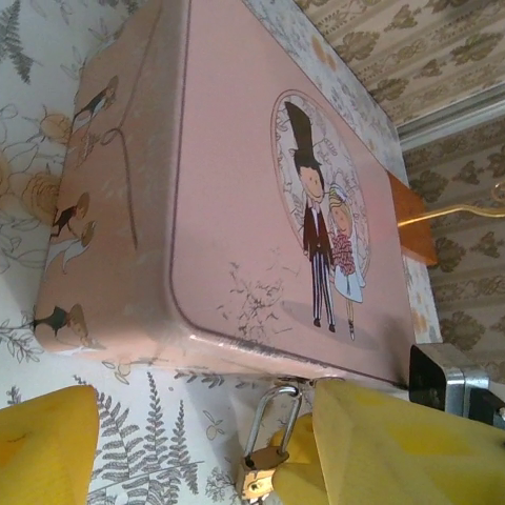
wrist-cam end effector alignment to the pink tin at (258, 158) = 24 mm to the right, 30 mm up
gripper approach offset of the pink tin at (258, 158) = 112 mm
